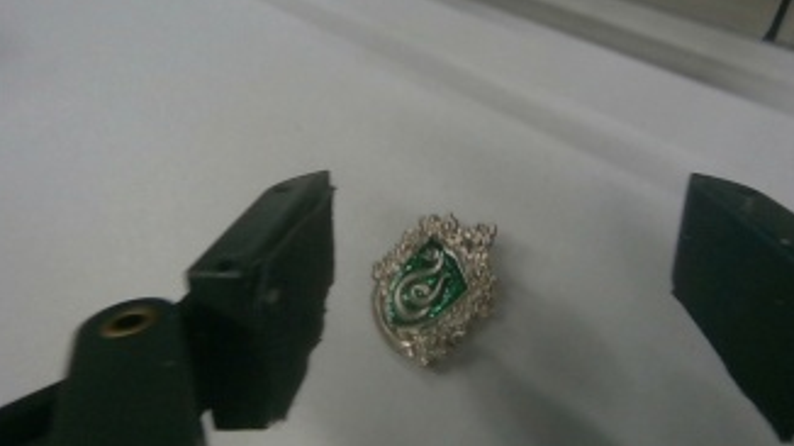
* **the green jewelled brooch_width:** 38 millimeters
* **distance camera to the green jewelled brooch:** 132 millimeters
